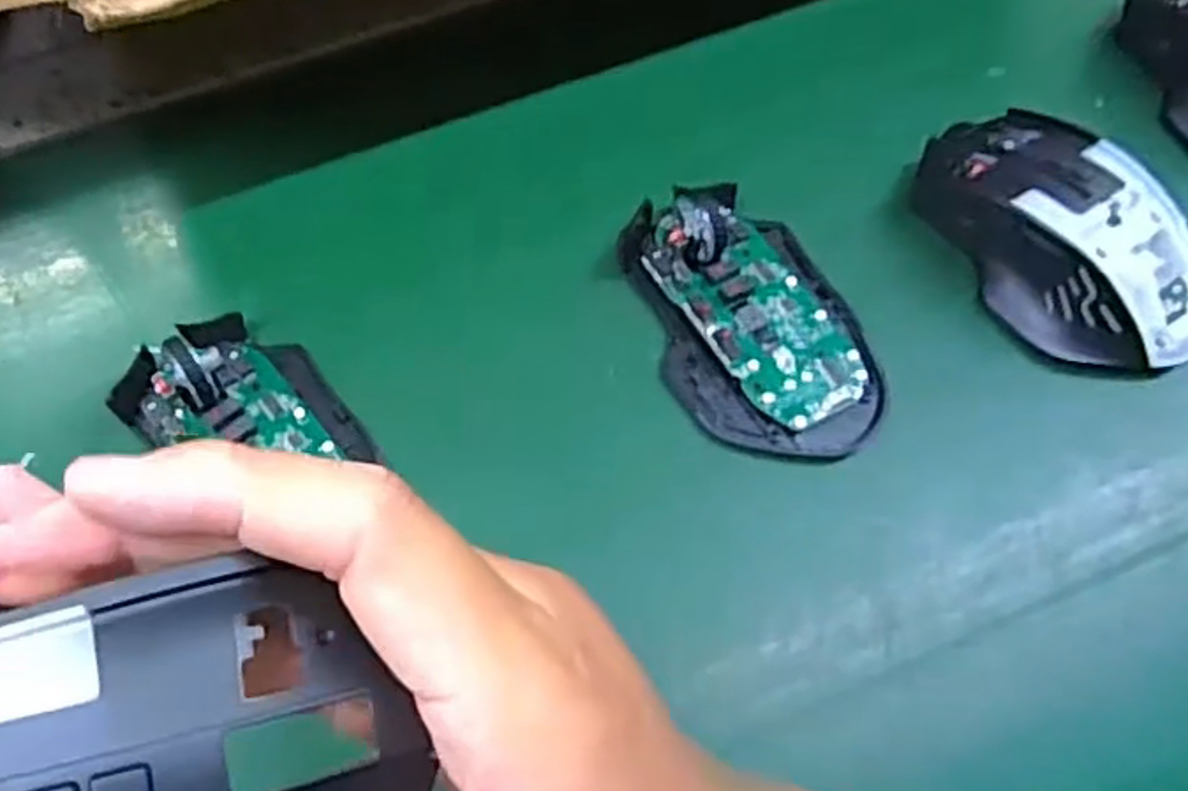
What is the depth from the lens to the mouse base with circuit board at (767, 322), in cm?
36.6
